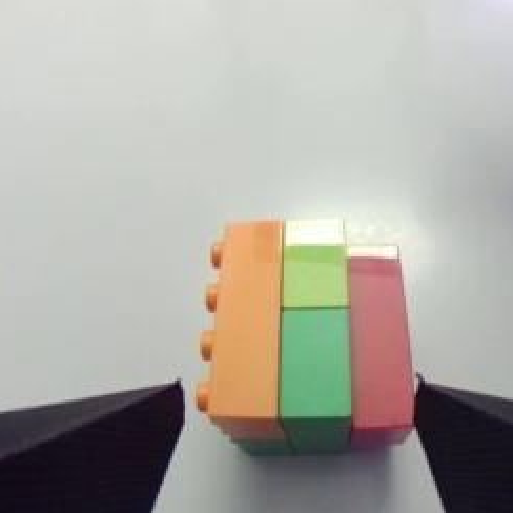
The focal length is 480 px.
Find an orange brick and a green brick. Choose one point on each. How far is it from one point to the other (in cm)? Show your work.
Orange brick: at (240, 347), depth ~ 13.8 cm
Green brick: at (314, 326), depth ~ 14.1 cm
Difference across the image ~ 2.2 cm
Depth difference = 14.1 - 13.8 = 0.3 cm
Total distance = sqrt(difference across the image**2 + depth difference**2) = sqrt(2.2**2 + 0.3**2) = 2.2 cm
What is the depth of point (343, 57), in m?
0.30
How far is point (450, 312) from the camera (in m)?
0.20
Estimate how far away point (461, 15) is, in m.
0.32
